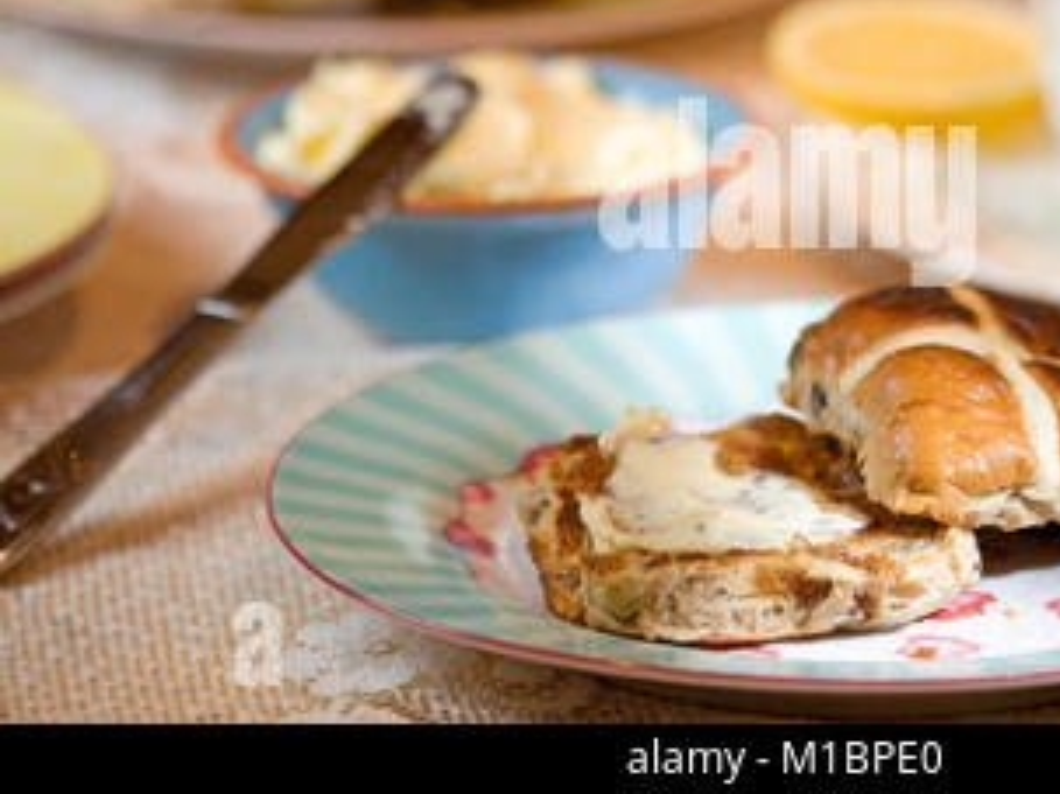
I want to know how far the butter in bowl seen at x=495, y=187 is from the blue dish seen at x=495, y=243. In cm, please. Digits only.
1.5
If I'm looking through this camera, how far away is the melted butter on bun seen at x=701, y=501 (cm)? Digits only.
51.4
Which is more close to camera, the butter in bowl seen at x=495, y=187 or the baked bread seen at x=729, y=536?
baked bread
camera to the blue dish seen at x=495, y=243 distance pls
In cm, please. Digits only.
61.7
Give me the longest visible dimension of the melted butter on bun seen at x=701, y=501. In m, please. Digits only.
0.045
